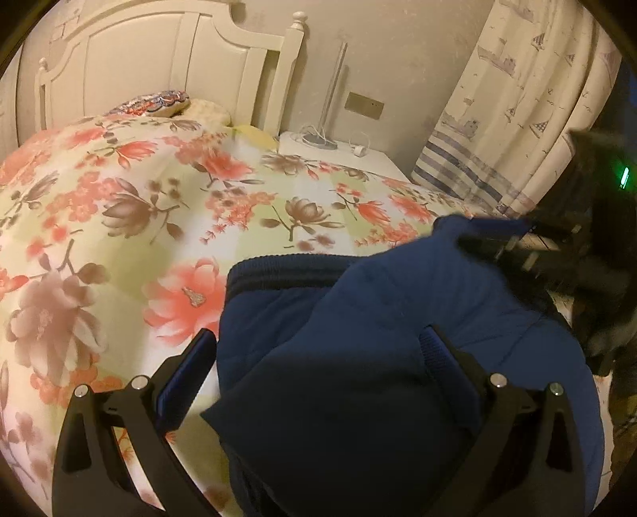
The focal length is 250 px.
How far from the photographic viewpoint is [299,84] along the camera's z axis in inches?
32.72

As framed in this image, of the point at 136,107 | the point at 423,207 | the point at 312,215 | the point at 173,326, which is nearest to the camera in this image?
the point at 173,326

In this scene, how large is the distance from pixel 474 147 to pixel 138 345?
108.2 centimetres

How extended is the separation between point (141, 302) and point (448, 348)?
0.602ft

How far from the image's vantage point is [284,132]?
37.97 inches

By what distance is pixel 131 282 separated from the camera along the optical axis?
0.138 meters

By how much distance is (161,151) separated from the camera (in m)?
0.223

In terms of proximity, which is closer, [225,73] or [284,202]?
[284,202]

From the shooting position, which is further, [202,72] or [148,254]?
[202,72]

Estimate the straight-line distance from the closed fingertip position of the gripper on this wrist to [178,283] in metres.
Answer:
0.114

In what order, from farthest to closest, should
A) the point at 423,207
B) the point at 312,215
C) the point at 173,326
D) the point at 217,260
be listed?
the point at 423,207, the point at 312,215, the point at 217,260, the point at 173,326

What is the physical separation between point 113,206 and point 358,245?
0.796 feet

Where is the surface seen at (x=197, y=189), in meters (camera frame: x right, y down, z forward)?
(-0.133, -0.080, 0.240)

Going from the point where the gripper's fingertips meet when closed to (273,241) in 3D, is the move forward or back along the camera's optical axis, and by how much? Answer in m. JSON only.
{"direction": "forward", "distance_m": 0.101}

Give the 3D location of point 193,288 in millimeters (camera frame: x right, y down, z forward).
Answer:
(-95, 20, 171)

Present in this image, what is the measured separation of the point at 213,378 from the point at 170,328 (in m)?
0.046

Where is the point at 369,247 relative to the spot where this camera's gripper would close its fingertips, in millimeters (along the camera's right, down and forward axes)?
(56, -50, 132)

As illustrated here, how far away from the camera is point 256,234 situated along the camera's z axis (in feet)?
0.759

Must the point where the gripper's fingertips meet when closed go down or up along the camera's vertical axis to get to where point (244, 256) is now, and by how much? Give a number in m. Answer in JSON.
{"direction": "up", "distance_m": 0.039}

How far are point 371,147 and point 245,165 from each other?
3.054ft

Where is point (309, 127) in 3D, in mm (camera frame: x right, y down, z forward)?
(-38, -592, 968)

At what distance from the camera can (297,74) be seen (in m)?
0.796

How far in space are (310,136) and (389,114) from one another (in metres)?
0.400

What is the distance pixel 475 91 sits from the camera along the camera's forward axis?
2.047 ft

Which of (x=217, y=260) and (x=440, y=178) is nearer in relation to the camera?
(x=217, y=260)

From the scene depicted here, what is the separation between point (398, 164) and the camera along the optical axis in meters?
1.144

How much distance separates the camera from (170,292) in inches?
6.26
